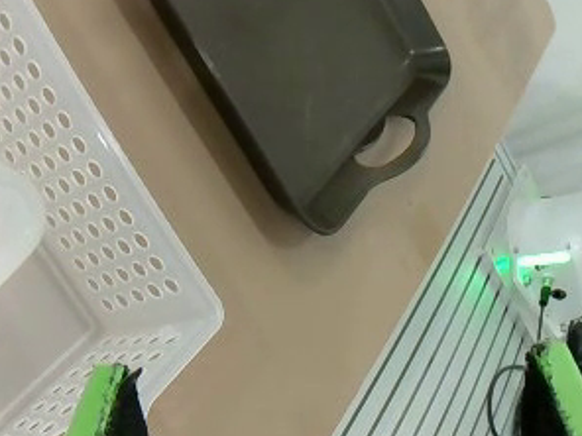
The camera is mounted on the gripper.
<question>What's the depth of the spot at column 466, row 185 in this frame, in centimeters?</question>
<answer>64.8 cm.</answer>
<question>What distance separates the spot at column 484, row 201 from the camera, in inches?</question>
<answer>38.8 in.</answer>
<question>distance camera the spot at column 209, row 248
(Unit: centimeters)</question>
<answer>40.4 cm.</answer>
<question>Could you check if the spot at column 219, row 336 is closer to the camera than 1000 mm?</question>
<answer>Yes.</answer>
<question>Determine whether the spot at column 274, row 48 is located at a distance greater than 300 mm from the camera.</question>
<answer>Yes.</answer>
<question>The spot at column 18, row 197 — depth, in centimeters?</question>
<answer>23.6 cm.</answer>
